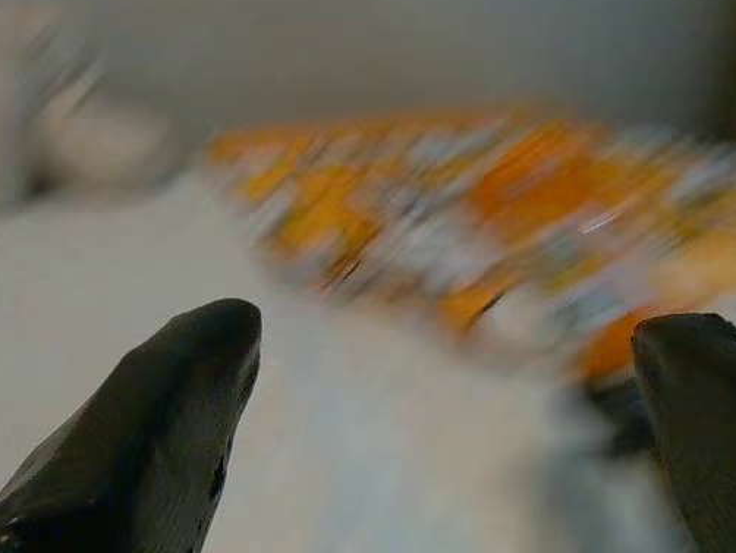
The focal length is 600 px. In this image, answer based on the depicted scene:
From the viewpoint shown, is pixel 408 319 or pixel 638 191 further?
pixel 638 191

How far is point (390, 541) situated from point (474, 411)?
0.128 m

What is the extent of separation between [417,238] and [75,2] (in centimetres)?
74.1

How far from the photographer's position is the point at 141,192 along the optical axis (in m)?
0.904

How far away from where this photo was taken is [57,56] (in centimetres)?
92.4

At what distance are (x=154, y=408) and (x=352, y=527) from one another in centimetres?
32.7

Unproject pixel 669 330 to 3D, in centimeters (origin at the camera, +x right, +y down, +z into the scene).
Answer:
(4.8, 0.9, 9.3)

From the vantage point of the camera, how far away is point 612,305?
0.496 m

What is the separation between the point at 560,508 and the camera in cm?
36.3

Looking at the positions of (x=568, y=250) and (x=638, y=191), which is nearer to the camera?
(x=568, y=250)

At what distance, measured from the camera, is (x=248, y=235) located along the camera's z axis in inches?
29.90

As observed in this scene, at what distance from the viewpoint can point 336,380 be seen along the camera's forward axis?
0.490 meters

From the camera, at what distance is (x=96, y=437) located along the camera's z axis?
2.51 inches

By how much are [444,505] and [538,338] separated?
18.0cm

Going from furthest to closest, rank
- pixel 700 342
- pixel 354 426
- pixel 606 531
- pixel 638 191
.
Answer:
pixel 638 191 > pixel 354 426 > pixel 606 531 > pixel 700 342

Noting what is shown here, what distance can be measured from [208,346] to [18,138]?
100.9 centimetres

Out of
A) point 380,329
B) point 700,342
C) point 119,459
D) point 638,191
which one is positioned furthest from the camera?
point 638,191

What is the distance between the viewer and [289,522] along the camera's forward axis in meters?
0.369

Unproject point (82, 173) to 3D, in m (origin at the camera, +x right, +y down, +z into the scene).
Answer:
(-0.443, -0.159, 0.948)

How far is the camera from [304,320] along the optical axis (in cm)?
57.5

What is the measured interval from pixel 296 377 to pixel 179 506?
42.9 cm

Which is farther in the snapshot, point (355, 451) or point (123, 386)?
point (355, 451)

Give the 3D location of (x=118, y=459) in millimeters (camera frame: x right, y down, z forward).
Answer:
(-25, 19, 61)
